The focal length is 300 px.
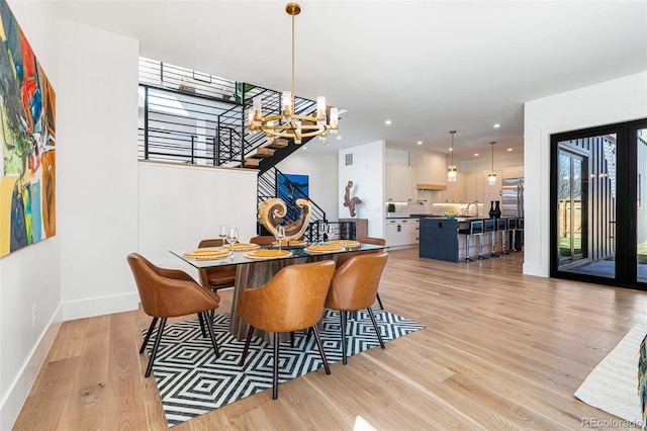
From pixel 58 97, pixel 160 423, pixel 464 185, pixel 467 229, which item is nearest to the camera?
pixel 160 423

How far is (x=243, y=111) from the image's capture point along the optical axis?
193 inches

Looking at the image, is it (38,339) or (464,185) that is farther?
(464,185)

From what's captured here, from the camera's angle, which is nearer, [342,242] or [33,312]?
[33,312]

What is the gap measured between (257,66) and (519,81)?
369 centimetres

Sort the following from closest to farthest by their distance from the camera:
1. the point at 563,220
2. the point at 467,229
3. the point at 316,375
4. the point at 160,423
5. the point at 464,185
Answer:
the point at 160,423 < the point at 316,375 < the point at 563,220 < the point at 467,229 < the point at 464,185

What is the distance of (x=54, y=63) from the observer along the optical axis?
2869mm

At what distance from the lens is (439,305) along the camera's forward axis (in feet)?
11.6

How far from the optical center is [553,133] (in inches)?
193

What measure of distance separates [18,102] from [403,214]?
8477mm

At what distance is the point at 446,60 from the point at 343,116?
8.60ft

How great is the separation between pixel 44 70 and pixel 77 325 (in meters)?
2.31

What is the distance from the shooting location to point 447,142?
830cm

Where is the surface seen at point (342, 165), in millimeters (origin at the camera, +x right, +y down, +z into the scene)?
(592, -1584, 9508)

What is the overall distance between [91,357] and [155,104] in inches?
247

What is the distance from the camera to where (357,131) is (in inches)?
282

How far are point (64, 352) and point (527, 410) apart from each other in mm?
3252

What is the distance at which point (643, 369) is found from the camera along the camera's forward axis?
4.28 ft

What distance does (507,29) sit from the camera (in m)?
3.07

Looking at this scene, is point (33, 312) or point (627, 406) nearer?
point (627, 406)

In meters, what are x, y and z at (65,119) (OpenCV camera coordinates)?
(-2.61, -0.96, 3.03)

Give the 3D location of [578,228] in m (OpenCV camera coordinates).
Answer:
(4.17, 0.21, 4.91)

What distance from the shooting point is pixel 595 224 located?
186 inches
